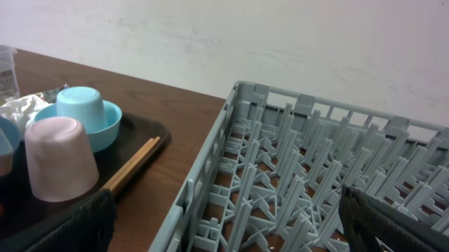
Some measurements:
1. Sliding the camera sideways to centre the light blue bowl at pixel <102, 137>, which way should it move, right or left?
left
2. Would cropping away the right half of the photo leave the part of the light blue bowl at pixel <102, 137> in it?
yes
